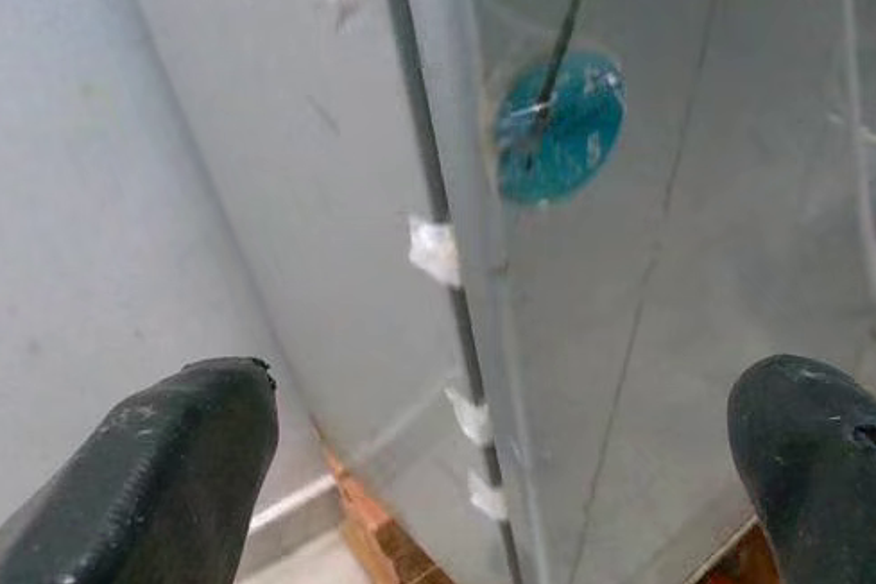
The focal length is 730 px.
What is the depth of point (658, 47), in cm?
32.7
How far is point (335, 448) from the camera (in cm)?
84.2
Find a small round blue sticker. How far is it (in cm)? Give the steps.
Position in the image: (554, 147)
Endpoints: (558, 74), (558, 199)
Apparent size = 199 - 74 = 125 px
Physical size ≈ 5.5 cm
Depth = focal length * physical size / apparent size = 730 * 5.5 / 125 = 32.1 cm
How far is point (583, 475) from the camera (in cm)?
46.0
